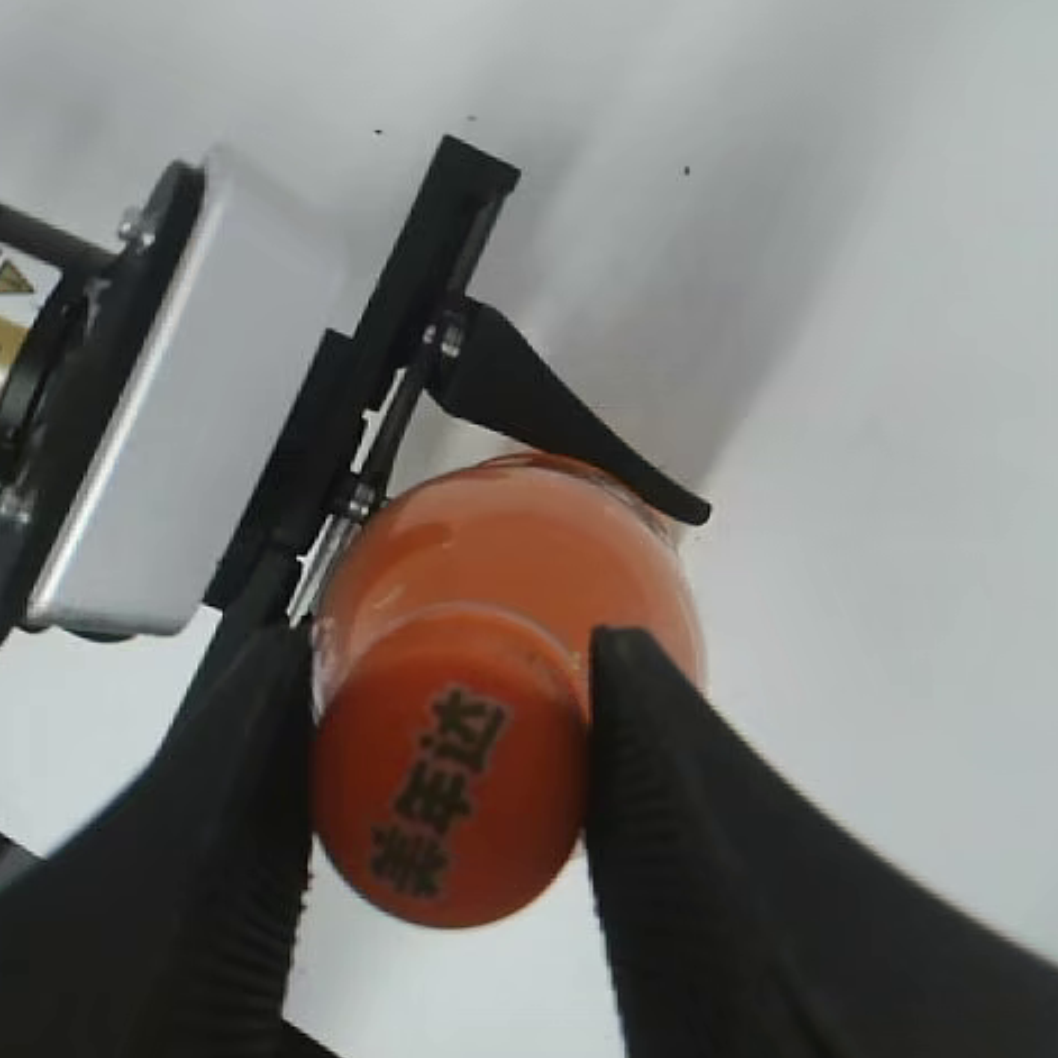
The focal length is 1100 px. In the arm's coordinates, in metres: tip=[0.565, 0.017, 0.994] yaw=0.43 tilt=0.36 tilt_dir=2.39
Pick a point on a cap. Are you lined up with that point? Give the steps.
Cap: at (445, 785)
Where the gripper would land: (455, 717)
Offset right in the picture ~ 0.000 m
Offset up in the picture ~ -0.003 m
Picture right, in the arm's axes = (cos(yaw), sin(yaw)) = (cos(0.43), sin(0.43)) = (0.909, 0.417)
Picture up, in the arm's axes = (-sin(yaw), cos(yaw)) = (-0.417, 0.909)
Move = offset right * picture right + offset up * picture up = 0.000 * (0.909, 0.417) + (-0.003) * (-0.417, 0.909) = (0.001, -0.003) m
New position = tip + move = (0.565, 0.017) + (0.001, -0.003) = (0.566, 0.014) m
Distance to move = sqrt(0.001**2 + (-0.003)**2) = 0.003 m
Lined up (within 0.02 m)? 0.003 < 0.02, so yes
